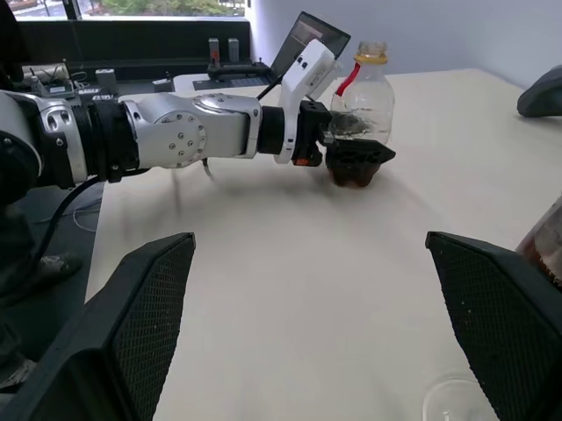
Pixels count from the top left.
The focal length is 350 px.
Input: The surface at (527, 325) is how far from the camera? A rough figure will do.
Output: Roughly 0.06 metres
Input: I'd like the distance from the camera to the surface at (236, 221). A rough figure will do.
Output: Roughly 0.35 metres
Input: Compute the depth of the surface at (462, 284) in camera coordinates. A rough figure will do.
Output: Roughly 0.09 metres
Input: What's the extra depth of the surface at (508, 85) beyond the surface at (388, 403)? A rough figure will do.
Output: Roughly 0.47 metres
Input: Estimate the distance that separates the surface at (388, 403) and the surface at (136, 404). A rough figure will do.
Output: Roughly 0.19 metres
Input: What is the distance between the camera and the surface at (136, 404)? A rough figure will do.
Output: Roughly 0.06 metres
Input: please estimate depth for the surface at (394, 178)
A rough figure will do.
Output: Roughly 0.41 metres
